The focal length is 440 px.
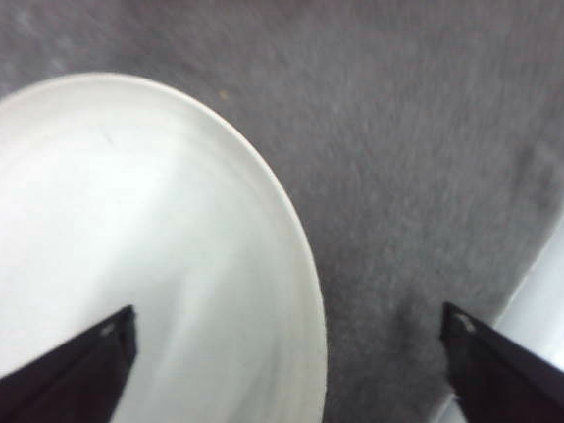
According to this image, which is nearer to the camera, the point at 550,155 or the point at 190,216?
the point at 550,155

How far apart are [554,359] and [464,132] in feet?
0.257

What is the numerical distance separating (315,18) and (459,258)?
0.355ft

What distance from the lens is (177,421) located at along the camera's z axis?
16.8cm

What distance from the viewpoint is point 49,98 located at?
0.192 meters

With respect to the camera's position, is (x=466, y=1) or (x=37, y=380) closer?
(x=37, y=380)

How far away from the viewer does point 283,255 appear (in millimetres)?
156

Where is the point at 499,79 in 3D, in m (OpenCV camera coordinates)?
(0.075, -0.046, 0.153)

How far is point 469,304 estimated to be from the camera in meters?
0.147

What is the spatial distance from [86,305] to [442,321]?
5.68 inches

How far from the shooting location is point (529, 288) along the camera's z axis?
0.142 m

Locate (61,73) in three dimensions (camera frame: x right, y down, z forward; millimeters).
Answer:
(-107, -67, 220)

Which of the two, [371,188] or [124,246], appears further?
[124,246]

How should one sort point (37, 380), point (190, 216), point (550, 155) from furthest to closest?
1. point (190, 216)
2. point (550, 155)
3. point (37, 380)

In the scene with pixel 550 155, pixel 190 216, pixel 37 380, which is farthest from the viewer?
pixel 190 216

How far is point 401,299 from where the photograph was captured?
15.3cm

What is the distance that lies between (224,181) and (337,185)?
0.043 metres

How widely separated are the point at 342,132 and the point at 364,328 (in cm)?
7.2

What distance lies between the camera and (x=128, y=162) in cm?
19.4

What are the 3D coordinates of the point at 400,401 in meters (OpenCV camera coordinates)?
(0.040, 0.063, 0.148)

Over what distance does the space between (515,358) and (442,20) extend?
122mm

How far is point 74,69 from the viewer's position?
0.712ft

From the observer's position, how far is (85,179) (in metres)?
0.200
